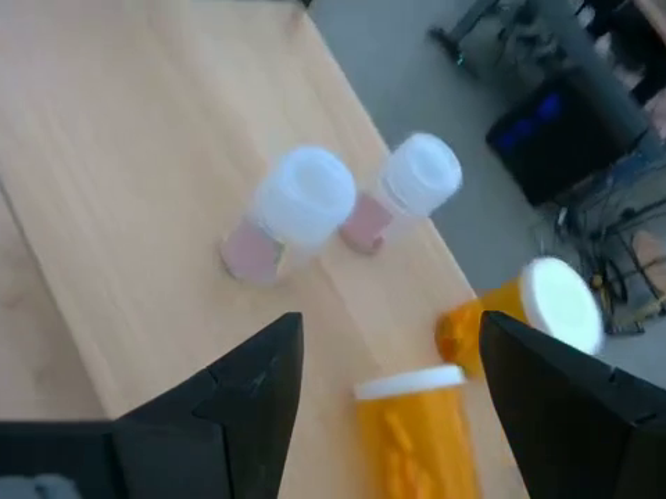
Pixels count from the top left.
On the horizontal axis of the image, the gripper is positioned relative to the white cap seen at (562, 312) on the left.
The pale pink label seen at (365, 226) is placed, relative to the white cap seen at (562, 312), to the left in this shot.
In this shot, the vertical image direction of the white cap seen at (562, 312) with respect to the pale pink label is down.
